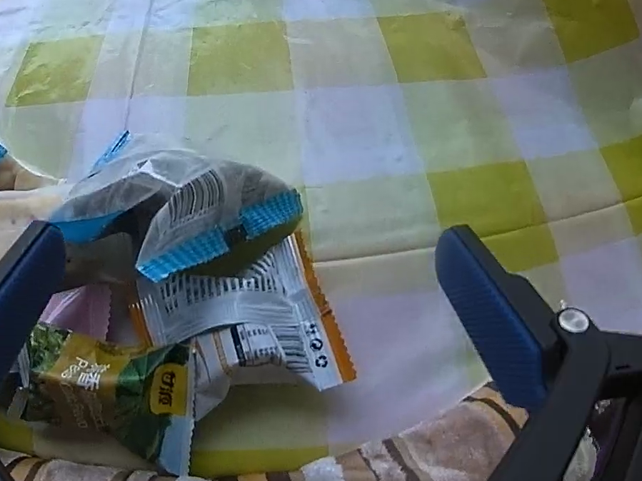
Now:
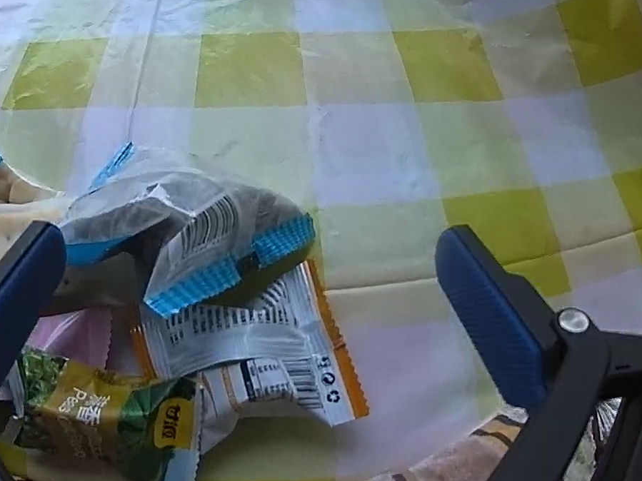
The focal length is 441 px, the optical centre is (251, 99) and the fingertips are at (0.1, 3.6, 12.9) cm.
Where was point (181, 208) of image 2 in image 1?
[168, 180]
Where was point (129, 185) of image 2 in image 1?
[123, 165]
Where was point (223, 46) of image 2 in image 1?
[214, 37]
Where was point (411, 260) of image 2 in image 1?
[398, 232]
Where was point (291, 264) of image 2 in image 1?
[279, 237]
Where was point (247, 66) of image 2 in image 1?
[237, 55]
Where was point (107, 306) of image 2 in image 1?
[105, 283]
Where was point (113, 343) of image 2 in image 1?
[113, 317]
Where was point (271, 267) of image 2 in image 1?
[258, 238]
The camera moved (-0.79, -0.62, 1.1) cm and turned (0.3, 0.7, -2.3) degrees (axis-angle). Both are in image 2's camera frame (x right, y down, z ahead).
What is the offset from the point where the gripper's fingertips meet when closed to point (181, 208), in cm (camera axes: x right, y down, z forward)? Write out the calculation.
In image 1: (168, 180)
Lens distortion: small
Without the rotation = (168, 180) rotated by (-0.3, -0.7, 2.3) degrees = (159, 179)
Parallax in y = 179 - 208 = -29 px
Pixels from centre = 179 - 99 = 80 px
Depth = (focal length * move down - pixels from centre * move ahead) / parallax = (441 * (-0.62) - 80 * 1.1) / (-29) = (-273.42 - 88) / (-29) = -361.42 / (-29) = 12.5 cm
Right of the camera = (x - centre x) * depth / focal length = (181 - 251) * 12.5 / 441 = -2.0 cm
Down from the camera = (y - centre y) * depth / focal length = (208 - 99) * 12.5 / 441 = 3.1 cm
From the fingertips = (right, down, depth) - fingertips = (-2.0, 3.1, 12.5) - (0.1, 3.6, 12.9) = (-2.1, -0.5, -0.4) cm
If I closed now, would that point be between the fingertips? maybe
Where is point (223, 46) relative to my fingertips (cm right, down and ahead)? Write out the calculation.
In image 1: (214, 37)
Lens distortion: small
Without the rotation = (214, 37) rotated by (-0.3, -0.7, 2.3) degrees = (211, 38)
Parallax in x = 211 - 223 = -12 px
Pixels from centre = 211 - 251 = -40 px
Depth = (focal length * move right - pixels from centre * move ahead) / parallax = (441 * (-0.79) - (-40) * 1.1) / (-12) = (-348.39 - (-44)) / (-12) = -304.39 / (-12) = 25.4 cm
Right of the camera = (x - centre x) * depth / focal length = (223 - 251) * 25.4 / 441 = -1.6 cm
Down from the camera = (y - centre y) * depth / focal length = (46 - 99) * 25.4 / 441 = -3.1 cm
From the fingertips = (right, down, depth) - fingertips = (-1.6, -3.1, 25.4) - (0.1, 3.6, 12.9) = (-1.7, -6.7, 12.5) cm
If I closed now, would that point be between the fingertips? no
